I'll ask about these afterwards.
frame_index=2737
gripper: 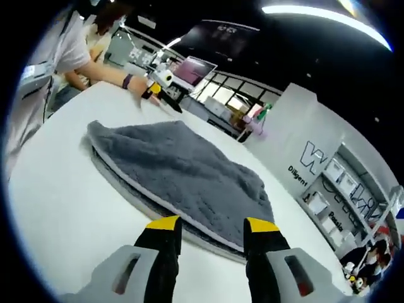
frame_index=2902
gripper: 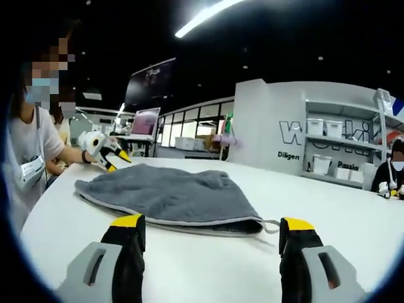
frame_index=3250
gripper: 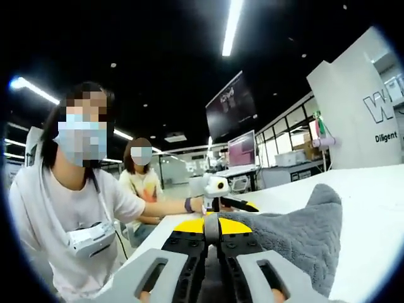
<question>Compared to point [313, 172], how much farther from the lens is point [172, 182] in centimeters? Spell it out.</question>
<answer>Three hundred twenty-two centimetres</answer>
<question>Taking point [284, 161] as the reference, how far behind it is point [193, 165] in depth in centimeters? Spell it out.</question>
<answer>Three hundred nineteen centimetres</answer>
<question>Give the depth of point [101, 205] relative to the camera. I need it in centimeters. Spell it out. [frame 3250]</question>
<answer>Twenty-seven centimetres</answer>
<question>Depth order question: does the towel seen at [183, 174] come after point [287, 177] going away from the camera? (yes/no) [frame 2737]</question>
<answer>No</answer>
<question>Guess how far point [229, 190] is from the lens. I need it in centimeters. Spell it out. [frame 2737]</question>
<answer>Twenty-five centimetres</answer>
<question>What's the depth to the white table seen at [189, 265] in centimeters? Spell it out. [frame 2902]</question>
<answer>Ten centimetres</answer>
